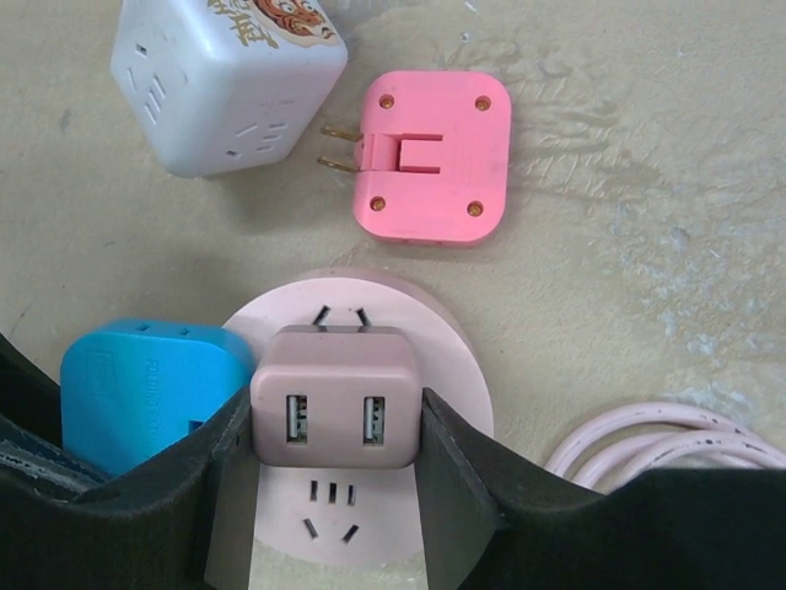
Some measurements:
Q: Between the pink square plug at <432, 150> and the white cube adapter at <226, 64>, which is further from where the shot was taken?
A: The pink square plug lies farther out.
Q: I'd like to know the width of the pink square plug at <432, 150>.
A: 5.6 cm or so.
